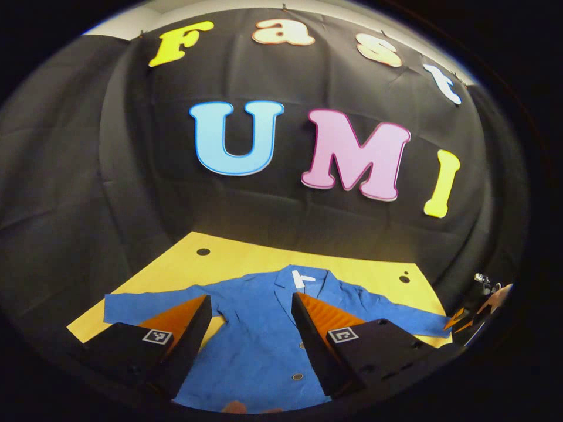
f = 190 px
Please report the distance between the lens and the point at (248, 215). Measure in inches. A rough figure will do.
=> 29
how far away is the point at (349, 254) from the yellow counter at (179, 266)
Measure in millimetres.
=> 686
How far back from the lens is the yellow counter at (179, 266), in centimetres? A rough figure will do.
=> 56
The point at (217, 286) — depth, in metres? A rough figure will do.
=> 0.49
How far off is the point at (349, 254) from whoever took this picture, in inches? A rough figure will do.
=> 30
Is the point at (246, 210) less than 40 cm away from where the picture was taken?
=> no
